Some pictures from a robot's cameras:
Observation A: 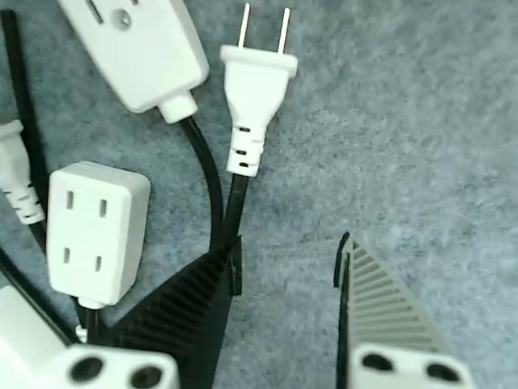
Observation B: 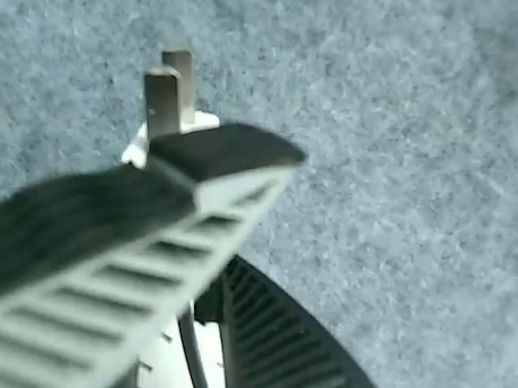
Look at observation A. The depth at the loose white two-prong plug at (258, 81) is 4.6 inches.
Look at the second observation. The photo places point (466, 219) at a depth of 7.0 inches.
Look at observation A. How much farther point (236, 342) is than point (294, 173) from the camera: 1.0 inches.
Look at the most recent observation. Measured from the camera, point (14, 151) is 6.4 inches away.
